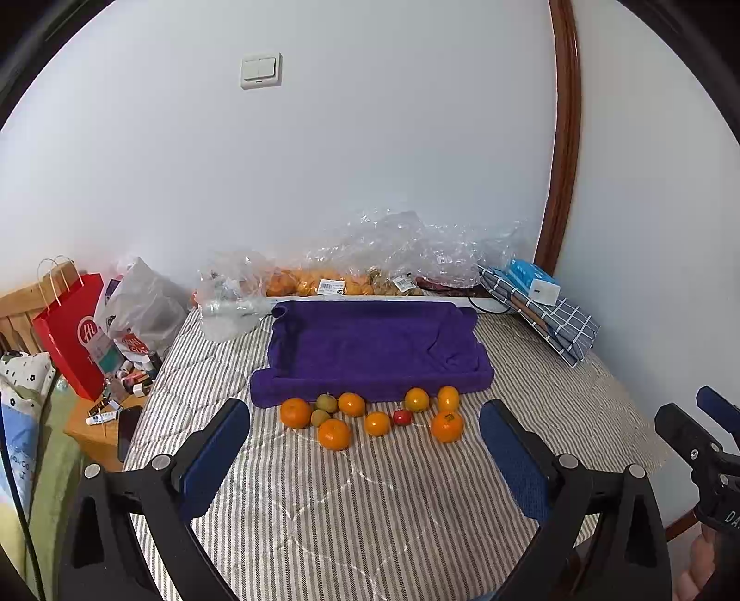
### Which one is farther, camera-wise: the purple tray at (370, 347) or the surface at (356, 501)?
the purple tray at (370, 347)

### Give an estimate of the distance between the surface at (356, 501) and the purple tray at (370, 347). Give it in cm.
roughly 26.7 cm

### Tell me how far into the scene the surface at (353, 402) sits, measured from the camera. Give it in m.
roughly 0.364 m

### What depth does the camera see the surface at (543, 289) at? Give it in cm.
roughly 57.1 cm

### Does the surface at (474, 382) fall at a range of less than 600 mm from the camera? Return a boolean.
true

